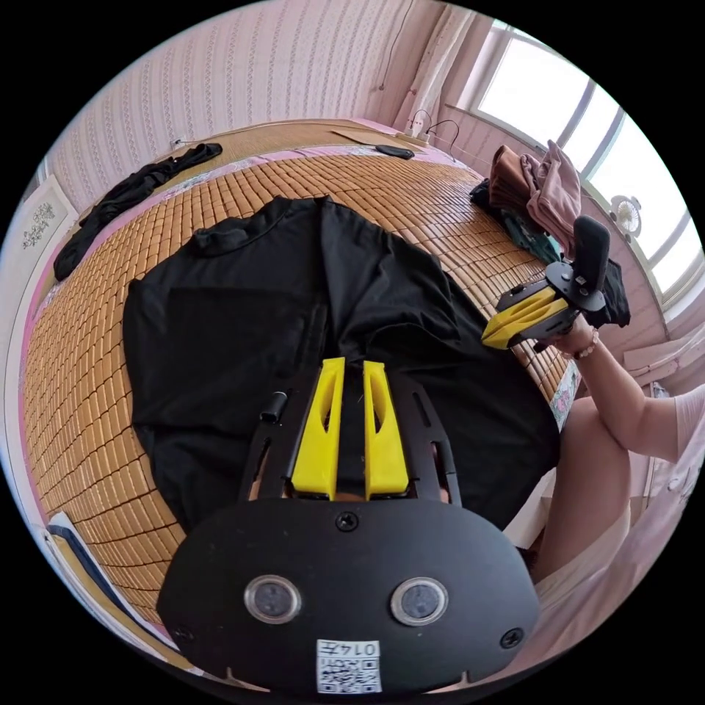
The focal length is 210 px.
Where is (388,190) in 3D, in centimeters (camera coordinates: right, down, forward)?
(8.4, -42.5, 41.1)

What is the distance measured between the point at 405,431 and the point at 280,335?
187 mm

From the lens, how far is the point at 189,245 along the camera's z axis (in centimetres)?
24.5

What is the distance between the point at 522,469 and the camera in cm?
21.2

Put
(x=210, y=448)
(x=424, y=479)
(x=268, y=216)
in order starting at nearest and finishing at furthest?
(x=424, y=479), (x=210, y=448), (x=268, y=216)

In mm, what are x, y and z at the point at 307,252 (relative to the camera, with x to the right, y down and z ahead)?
(-73, -164, 284)

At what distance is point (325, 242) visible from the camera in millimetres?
288

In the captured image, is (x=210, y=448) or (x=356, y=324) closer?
(x=210, y=448)

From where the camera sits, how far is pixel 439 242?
0.356 metres

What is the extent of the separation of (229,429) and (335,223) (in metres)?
0.340

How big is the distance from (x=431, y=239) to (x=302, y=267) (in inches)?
10.42

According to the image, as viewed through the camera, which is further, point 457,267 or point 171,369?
point 457,267

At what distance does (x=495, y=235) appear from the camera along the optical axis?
0.437m

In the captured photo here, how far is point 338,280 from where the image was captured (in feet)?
0.871

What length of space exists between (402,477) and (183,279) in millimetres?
358

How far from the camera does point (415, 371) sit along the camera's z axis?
0.782 feet

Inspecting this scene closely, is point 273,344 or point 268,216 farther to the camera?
point 268,216

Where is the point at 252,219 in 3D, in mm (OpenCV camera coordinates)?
(-183, -250, 292)

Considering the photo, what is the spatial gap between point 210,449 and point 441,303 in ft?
1.106

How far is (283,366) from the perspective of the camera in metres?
0.210

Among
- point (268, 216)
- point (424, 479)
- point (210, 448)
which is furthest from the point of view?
point (268, 216)

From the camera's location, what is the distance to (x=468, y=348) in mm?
263

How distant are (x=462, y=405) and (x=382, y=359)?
11.6cm
